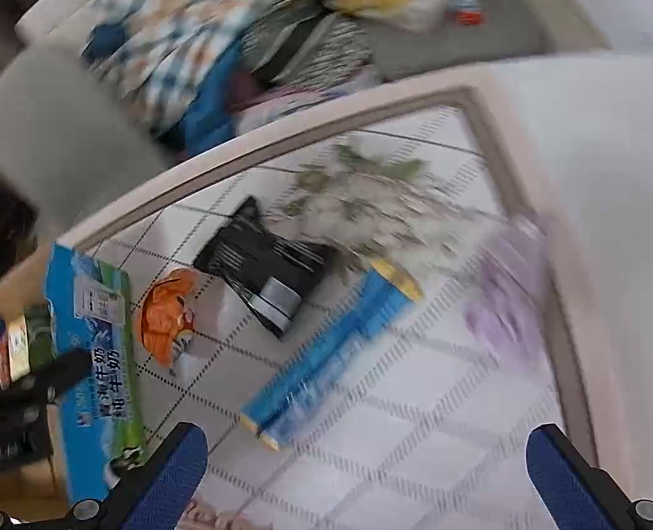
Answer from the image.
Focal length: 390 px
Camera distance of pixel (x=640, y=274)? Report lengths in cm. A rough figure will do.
24
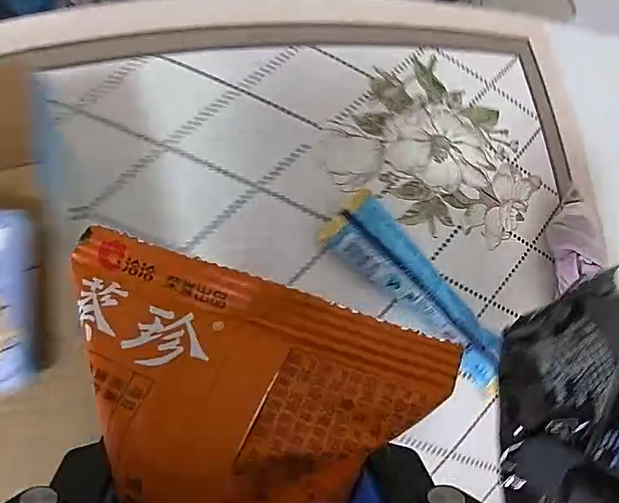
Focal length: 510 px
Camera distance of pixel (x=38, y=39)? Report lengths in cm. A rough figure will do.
27
